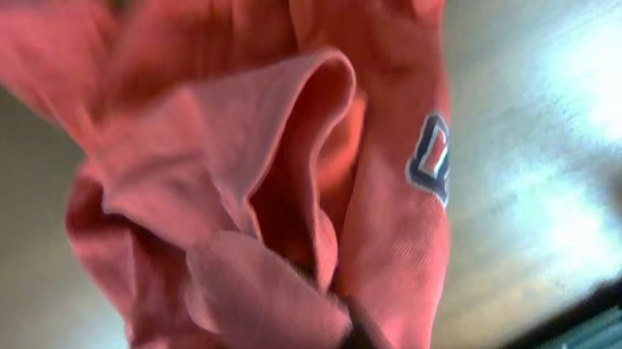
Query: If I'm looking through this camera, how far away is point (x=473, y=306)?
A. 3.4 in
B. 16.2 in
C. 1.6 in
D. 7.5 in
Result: B
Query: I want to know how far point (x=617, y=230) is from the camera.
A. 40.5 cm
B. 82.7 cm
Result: A
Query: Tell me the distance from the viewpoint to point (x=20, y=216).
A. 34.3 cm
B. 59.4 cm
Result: A
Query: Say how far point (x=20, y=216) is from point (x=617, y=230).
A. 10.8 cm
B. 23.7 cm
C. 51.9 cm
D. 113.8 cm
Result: C
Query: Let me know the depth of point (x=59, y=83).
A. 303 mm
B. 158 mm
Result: A
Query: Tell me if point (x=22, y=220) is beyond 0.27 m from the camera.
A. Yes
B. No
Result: A
